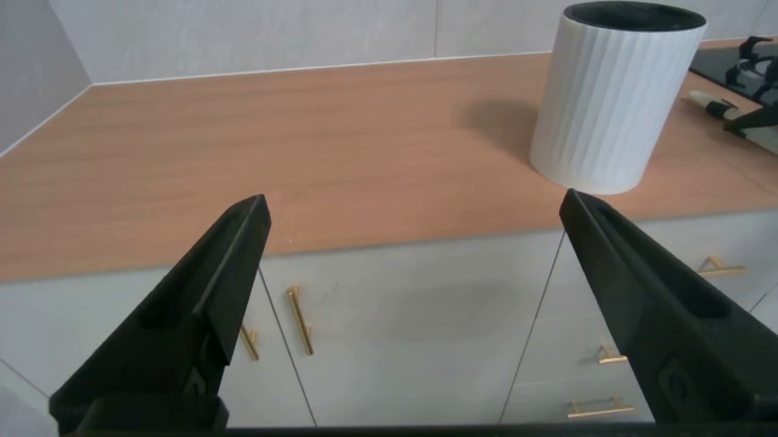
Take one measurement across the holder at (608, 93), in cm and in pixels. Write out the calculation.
Real size ~ 12.9 cm
Endpoints: (548, 79), (670, 109)
Apparent size = sqrt((670 - 548)**2 + (109 - 79)**2) = 126 px
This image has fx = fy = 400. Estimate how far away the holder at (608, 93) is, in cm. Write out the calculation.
Distance = focal length * real size / apparent size = 400 * 12.9 / 126 = 41.0 cm
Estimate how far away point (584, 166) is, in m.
0.46
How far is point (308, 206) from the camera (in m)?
0.49
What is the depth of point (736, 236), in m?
0.53
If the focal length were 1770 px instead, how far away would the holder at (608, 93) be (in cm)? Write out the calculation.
Distance = focal length * real size / apparent size = 1770 * 12.9 / 126 = 181.2 cm
